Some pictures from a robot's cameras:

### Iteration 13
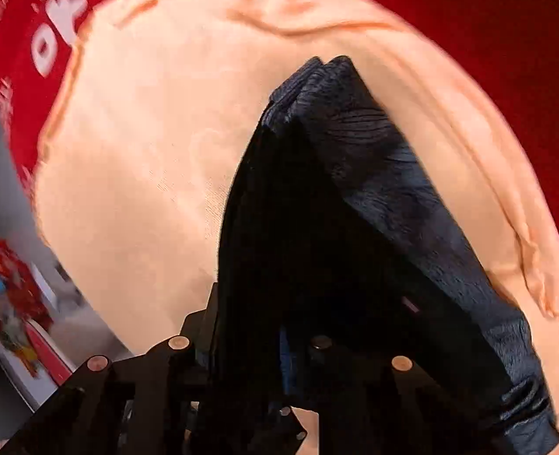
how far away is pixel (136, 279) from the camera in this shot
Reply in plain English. Pixel (136, 279) sits 0.228 m from the camera.
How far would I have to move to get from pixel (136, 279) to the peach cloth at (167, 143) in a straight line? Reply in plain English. The Euclidean distance from pixel (136, 279) to the peach cloth at (167, 143) measures 0.133 m.
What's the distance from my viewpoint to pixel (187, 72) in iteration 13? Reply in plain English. The estimated depth of pixel (187, 72) in iteration 13 from the camera is 0.164 m.
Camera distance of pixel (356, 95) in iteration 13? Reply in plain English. Looking through the camera, pixel (356, 95) in iteration 13 is about 0.127 m away.

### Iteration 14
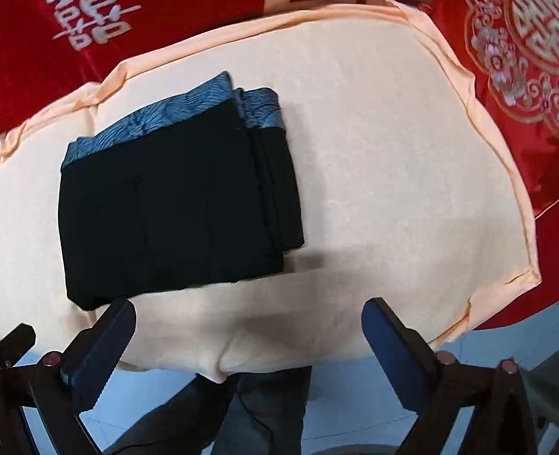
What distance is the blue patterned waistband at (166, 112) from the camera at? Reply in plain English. The camera sees the blue patterned waistband at (166, 112) at a depth of 0.232 m.
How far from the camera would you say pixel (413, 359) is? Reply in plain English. Seen from the camera, pixel (413, 359) lies at a depth of 0.070 m.
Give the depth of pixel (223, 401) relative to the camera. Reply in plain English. Pixel (223, 401) lies at roughly 0.470 m from the camera.
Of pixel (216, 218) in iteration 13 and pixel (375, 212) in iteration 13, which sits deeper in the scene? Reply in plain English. Between pixel (216, 218) in iteration 13 and pixel (375, 212) in iteration 13, the object deeper in the scene is pixel (216, 218) in iteration 13.
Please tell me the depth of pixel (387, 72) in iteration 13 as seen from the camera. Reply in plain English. Looking through the camera, pixel (387, 72) in iteration 13 is about 0.130 m away.
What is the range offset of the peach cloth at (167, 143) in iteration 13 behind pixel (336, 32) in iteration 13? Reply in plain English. Depth-wise, the peach cloth at (167, 143) in iteration 13 exceeds pixel (336, 32) in iteration 13 by 0.057 m.
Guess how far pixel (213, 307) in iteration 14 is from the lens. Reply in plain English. The depth at pixel (213, 307) in iteration 14 is 0.281 m.
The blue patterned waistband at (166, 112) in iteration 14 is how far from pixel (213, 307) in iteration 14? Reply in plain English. Going straight from pixel (213, 307) in iteration 14 to the blue patterned waistband at (166, 112) in iteration 14 covers 0.211 m.
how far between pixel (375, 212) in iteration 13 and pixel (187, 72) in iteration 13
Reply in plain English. Pixel (375, 212) in iteration 13 and pixel (187, 72) in iteration 13 sit about 0.159 m from each other.
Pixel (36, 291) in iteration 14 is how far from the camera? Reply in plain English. The distance between the lens and pixel (36, 291) in iteration 14 is 0.308 m.
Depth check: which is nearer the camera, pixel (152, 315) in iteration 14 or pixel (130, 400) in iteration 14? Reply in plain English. Comparing pixel (152, 315) in iteration 14 and pixel (130, 400) in iteration 14, the smaller distance from the camera belongs to pixel (152, 315) in iteration 14.
